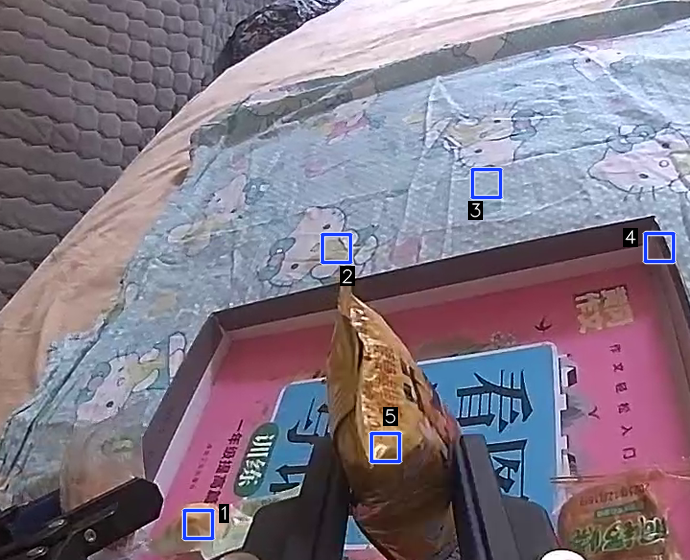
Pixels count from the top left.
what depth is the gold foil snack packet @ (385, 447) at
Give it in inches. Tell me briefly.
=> Roughly 4.1 inches.
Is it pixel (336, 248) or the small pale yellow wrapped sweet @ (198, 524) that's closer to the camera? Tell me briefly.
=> It's the small pale yellow wrapped sweet @ (198, 524).
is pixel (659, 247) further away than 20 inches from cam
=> no
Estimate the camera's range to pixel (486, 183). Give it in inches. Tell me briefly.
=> 17.5 inches from the camera.
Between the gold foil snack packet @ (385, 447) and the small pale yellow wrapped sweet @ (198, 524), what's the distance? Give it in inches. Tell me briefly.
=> Around 7.7 inches.
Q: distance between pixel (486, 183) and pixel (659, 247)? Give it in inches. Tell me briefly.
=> ~7.0 inches
